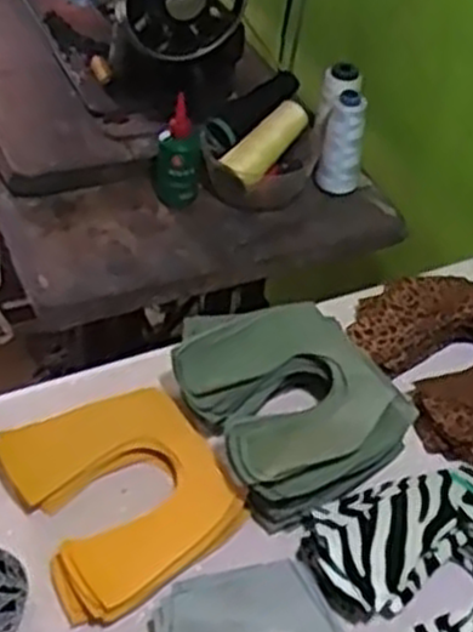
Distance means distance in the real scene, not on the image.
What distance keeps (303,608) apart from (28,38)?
794 millimetres

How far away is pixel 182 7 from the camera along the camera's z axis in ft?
2.981

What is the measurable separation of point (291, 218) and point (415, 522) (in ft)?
1.329

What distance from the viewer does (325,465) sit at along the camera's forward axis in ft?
2.121

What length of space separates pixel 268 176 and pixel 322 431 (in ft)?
1.110

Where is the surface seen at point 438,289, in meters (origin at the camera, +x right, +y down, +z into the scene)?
(0.180, -0.024, 0.803)

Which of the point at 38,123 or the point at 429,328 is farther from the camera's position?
the point at 38,123

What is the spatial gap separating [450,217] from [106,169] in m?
0.360

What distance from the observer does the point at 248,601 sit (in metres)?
0.597

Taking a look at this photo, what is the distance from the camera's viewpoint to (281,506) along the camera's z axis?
650 mm

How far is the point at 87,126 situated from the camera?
0.988m

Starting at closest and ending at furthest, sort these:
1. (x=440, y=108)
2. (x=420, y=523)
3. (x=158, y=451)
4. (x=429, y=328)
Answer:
1. (x=420, y=523)
2. (x=158, y=451)
3. (x=429, y=328)
4. (x=440, y=108)

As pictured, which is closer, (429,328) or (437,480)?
(437,480)

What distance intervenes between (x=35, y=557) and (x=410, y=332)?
1.142ft

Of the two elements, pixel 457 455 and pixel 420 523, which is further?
pixel 457 455

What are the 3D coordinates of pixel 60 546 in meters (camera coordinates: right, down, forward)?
(-0.119, 0.156, 0.649)

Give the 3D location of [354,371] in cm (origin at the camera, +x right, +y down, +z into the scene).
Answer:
(9.1, 4.2, 69.7)

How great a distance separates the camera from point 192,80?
980mm

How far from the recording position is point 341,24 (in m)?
1.036

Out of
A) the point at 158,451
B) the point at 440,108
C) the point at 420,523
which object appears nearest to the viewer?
the point at 420,523

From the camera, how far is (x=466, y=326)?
0.790 meters

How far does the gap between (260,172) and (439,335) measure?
0.843 feet

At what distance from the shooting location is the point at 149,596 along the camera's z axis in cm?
62.6
